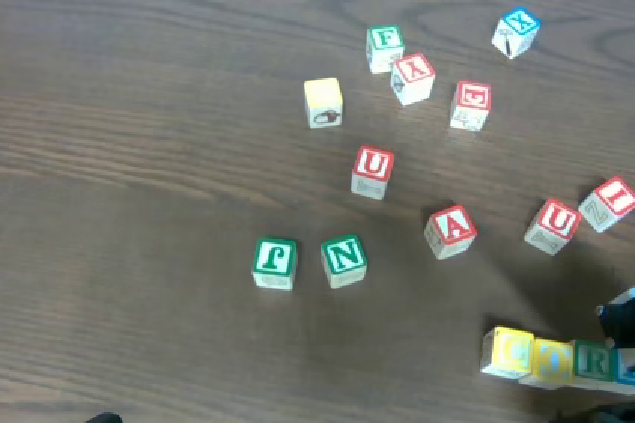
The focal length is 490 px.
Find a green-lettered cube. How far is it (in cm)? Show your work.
Location: (274, 262)
Endpoints: (272, 286), (278, 238)
Apparent size = √((278 − 272)² + (286 − 238)²) = 48 px
Physical size ≈ 3.7 cm
Distance = focal length × physical size / apparent size = 490 × 3.7 / 48 = 37.8 cm
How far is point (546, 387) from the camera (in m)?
0.372
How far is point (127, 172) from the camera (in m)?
0.430
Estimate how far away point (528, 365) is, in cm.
35.4
